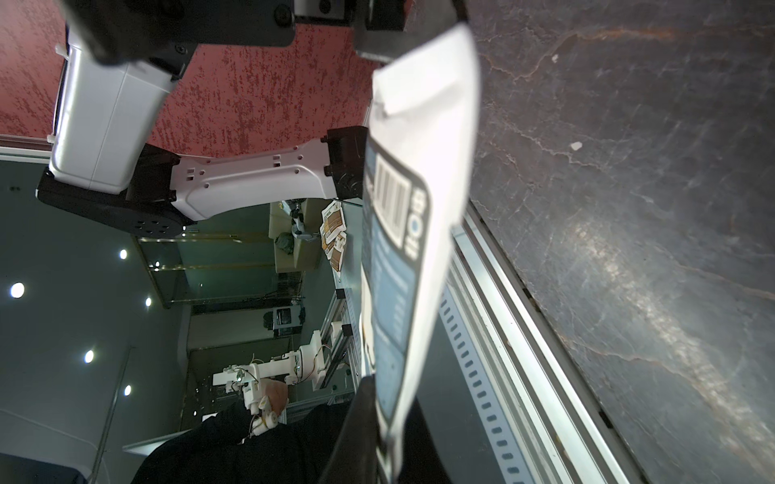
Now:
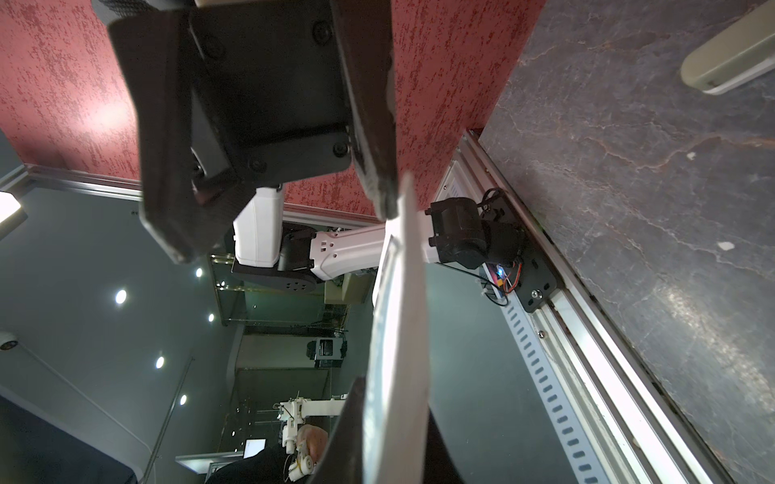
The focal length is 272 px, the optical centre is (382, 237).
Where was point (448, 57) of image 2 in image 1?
out of view
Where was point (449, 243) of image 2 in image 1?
[346, 172]
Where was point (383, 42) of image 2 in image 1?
moved
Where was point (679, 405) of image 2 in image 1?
[539, 303]
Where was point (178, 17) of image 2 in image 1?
moved
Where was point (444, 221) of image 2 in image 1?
[342, 148]
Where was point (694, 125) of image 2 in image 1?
[558, 24]
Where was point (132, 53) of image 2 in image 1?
moved
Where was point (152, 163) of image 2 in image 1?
moved
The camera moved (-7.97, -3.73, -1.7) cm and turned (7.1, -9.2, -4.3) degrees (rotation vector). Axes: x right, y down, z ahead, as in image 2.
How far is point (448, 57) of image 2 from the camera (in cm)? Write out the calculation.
In image 1: out of view, so can't triangulate
Depth: about 53.8 cm
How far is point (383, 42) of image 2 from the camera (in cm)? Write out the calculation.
In image 1: it moved, so can't triangulate
Depth: about 8.6 cm
